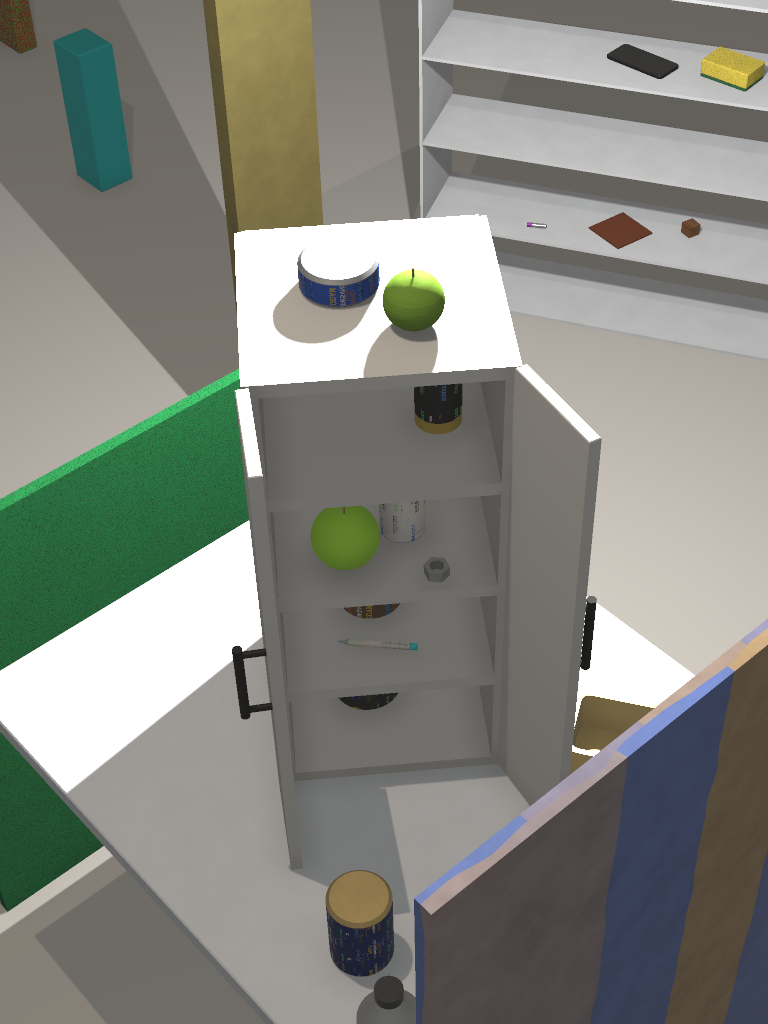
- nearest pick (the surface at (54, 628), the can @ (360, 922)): The can @ (360, 922).
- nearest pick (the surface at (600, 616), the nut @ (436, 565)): The nut @ (436, 565).
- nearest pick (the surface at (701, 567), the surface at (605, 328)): The surface at (701, 567).
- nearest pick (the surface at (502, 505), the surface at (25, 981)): The surface at (502, 505).
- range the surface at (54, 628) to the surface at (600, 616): 3 feet.
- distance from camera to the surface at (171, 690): 7 feet.
